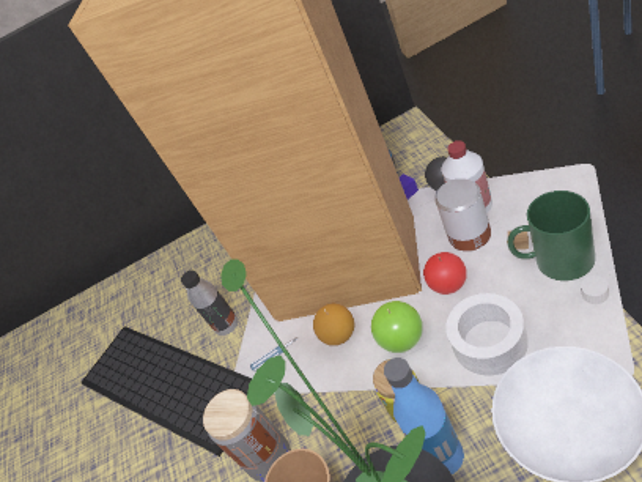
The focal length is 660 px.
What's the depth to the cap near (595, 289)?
Roughly 97.0 centimeters from the viewpoint.
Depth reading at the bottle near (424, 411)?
It's 79.0 centimeters away.
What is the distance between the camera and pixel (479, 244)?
110.9 centimeters.
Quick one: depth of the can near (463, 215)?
Roughly 105.3 centimeters.
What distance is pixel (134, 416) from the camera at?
Around 114.9 centimeters.
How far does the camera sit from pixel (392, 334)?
99.4 centimeters, roughly.
